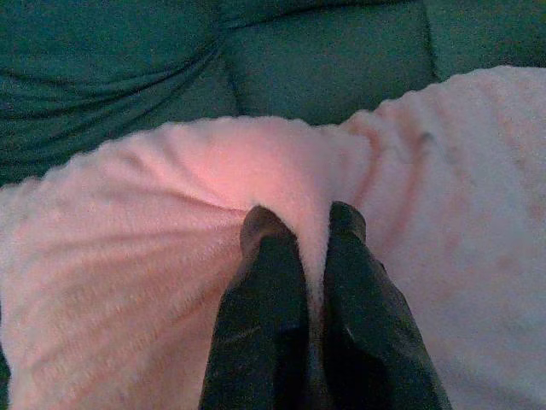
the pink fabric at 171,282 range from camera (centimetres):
10.1
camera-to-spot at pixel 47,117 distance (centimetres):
50.5
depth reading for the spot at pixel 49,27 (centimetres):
46.7
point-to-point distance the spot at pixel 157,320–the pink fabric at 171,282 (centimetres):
1.2
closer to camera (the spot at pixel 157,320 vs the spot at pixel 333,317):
spot at pixel 333,317
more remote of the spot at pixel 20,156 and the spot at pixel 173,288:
spot at pixel 20,156
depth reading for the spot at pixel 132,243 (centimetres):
11.2
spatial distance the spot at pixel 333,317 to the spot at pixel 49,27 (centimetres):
58.1
